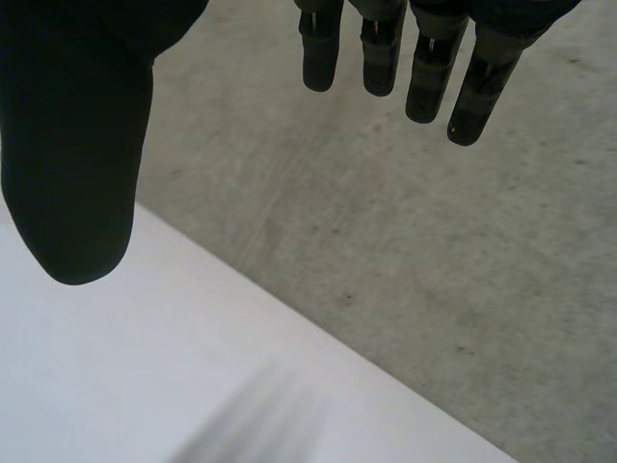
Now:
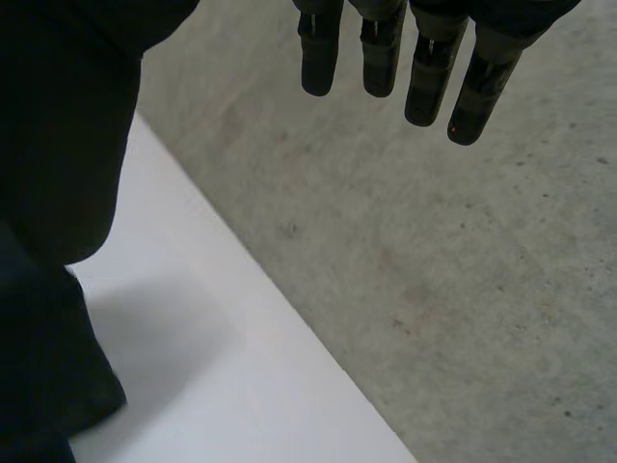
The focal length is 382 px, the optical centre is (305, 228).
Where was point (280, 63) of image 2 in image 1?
[293, 174]
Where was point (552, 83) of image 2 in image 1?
[512, 117]
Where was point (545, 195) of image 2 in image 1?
[543, 205]
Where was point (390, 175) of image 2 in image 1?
[409, 230]
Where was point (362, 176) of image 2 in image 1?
[387, 238]
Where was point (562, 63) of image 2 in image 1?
[513, 99]
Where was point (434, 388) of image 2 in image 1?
[514, 395]
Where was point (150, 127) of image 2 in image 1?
[213, 253]
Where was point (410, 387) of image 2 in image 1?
[492, 400]
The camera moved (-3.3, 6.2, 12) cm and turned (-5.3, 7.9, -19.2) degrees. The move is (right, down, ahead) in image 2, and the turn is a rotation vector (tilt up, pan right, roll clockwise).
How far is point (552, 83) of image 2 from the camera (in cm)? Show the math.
Same point in image 1: (512, 117)
Lens distortion: small
Without the rotation = (512, 117) rotated by (5.3, -7.9, 19.2) degrees = (482, 151)
Disparity in x = 482 − 552 = -70 px
Pixels from centre = 482 − 305 = 177 px
Depth = (focal length × move right − pixels from centre × move ahead) ÷ disparity = (382 × (-3.3) − 177 × 12) ÷ (-70) = (-1260.6 − 2124) ÷ (-70) = -3384.6 ÷ (-70) = 48.4 cm
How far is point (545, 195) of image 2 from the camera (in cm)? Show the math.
Same point in image 1: (543, 205)
Lens distortion: small
Without the rotation = (543, 205) rotated by (5.3, -7.9, 19.2) degrees = (477, 239)
Disparity in x = 477 − 545 = -68 px
Pixels from centre = 477 − 305 = 172 px
Depth = (focal length × move right − pixels from centre × move ahead) ÷ disparity = (382 × (-3.3) − 172 × 12) ÷ (-68) = (-1260.6 − 2064) ÷ (-68) = -3324.6 ÷ (-68) = 48.9 cm
